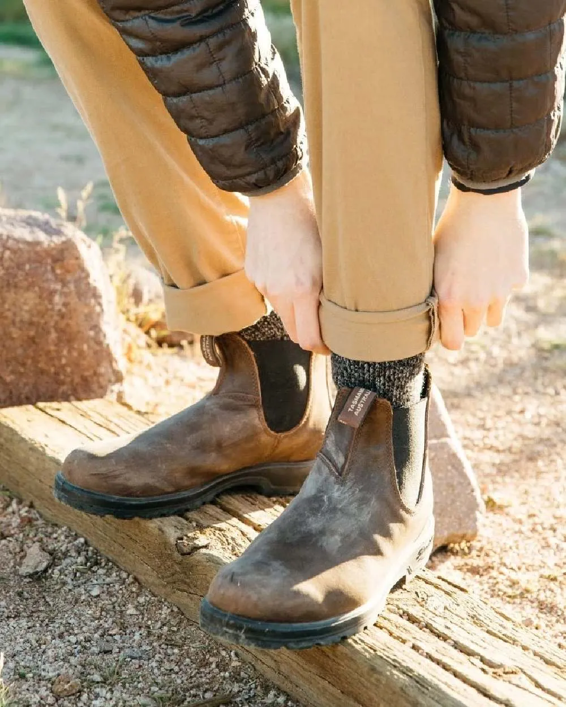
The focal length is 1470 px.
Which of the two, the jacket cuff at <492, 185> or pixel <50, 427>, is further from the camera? pixel <50, 427>
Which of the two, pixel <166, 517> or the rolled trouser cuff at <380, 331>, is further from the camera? pixel <166, 517>
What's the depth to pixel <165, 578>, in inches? 67.4 in
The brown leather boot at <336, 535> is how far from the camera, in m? 1.488 m
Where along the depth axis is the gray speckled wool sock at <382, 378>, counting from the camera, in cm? 152.1 cm
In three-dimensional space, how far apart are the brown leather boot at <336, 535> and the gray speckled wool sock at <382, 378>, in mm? 169 mm
